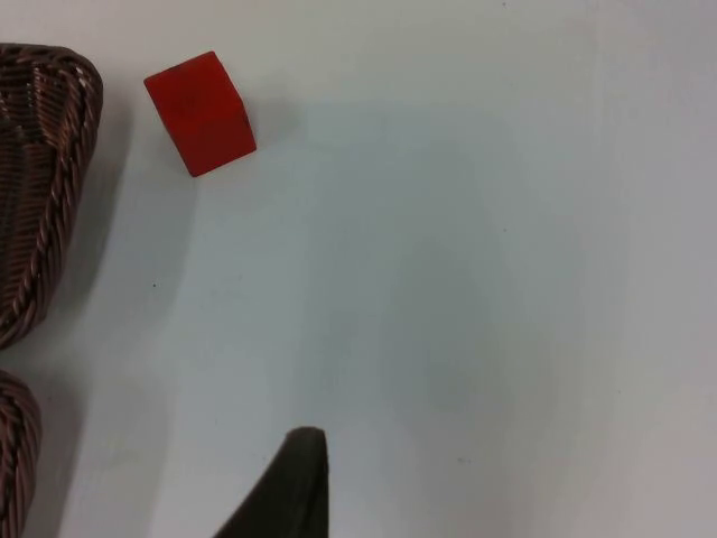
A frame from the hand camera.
Tell me how far into the scene the red cube @ (202,113) sits, measured from the camera. (Unit: inches) Just the number. Answer: 16.6
Work out how far the point at (668,447) is from the camera's viewpoint. (Unit: inches) Just the number. Answer: 15.3
Checking: how far is the point at (115,472) from my camera right now in inches? Just the number. Answer: 15.3
